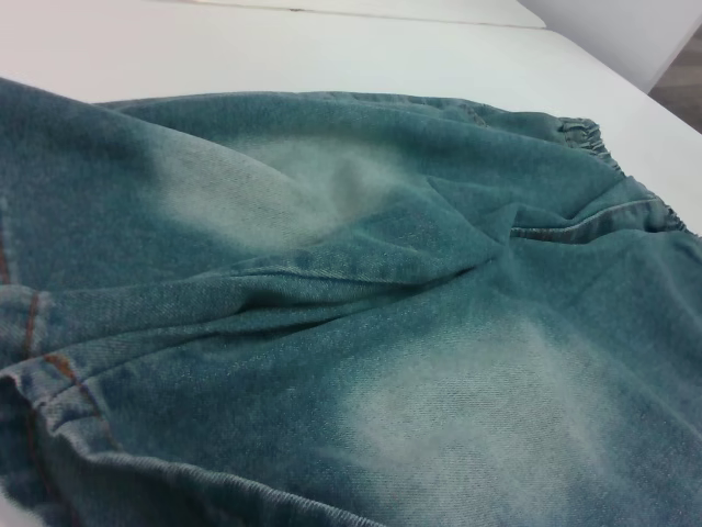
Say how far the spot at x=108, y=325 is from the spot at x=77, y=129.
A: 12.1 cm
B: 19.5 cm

A: 12.1 cm

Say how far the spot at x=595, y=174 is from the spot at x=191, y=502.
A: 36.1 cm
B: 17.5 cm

A: 36.1 cm

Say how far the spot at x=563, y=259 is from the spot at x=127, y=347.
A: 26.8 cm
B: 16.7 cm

A: 26.8 cm

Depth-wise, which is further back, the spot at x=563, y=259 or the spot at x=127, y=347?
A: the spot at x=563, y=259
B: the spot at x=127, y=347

A: the spot at x=563, y=259

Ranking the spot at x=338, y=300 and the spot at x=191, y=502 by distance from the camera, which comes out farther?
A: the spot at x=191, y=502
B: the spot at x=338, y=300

B: the spot at x=338, y=300

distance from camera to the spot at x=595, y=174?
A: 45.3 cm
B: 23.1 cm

A: 45.3 cm

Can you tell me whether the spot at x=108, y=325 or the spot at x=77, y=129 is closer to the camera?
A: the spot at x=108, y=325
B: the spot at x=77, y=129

A: the spot at x=108, y=325

